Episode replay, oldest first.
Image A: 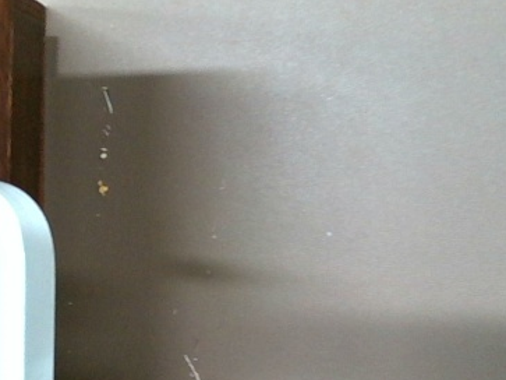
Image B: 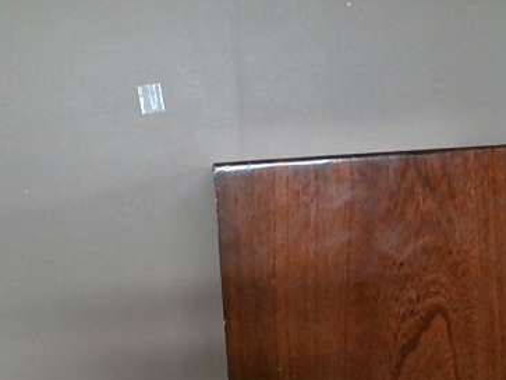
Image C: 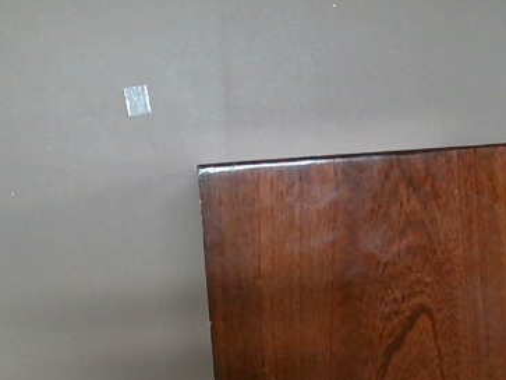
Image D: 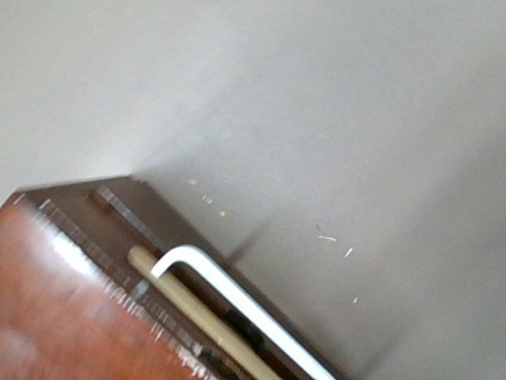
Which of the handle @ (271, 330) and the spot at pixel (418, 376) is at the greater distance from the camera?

the spot at pixel (418, 376)

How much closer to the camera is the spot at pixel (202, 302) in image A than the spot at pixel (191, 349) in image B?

327 millimeters

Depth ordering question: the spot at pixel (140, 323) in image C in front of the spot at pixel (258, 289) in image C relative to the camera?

no

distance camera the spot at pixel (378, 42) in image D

around 496 millimeters

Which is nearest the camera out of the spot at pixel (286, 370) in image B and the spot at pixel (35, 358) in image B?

the spot at pixel (286, 370) in image B

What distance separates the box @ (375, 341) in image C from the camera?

around 392 millimeters

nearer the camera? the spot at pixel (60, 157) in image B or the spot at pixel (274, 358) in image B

the spot at pixel (274, 358) in image B

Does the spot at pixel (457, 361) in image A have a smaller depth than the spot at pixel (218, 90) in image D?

yes

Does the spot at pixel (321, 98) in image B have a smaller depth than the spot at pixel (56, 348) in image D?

no

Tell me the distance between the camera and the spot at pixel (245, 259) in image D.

around 522 millimeters

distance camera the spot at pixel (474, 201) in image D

around 495 millimeters

